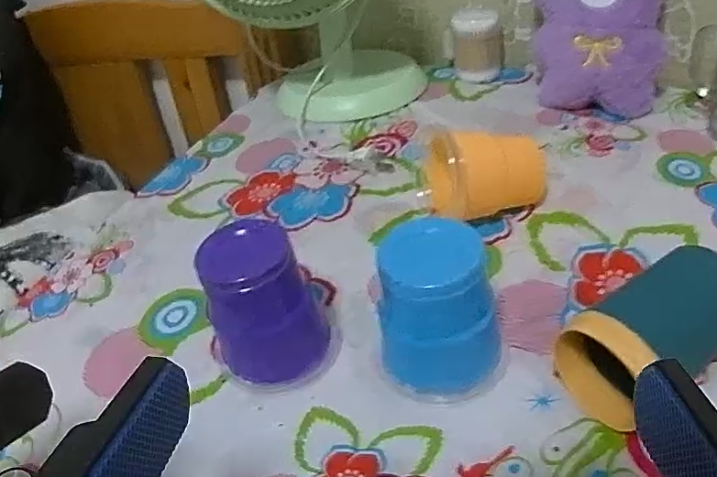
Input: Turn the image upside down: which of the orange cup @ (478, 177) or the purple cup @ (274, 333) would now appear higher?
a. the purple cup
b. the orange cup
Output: a.
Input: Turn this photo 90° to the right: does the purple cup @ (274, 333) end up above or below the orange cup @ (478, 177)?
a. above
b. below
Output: a.
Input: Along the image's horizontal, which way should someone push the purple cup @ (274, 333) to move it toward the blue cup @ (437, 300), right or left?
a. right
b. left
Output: a.
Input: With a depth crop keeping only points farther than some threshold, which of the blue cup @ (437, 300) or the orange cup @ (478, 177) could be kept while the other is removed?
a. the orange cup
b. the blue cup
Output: a.
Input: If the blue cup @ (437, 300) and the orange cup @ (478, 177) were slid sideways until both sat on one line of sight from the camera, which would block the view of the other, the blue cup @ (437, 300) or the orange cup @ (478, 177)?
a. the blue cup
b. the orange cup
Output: a.
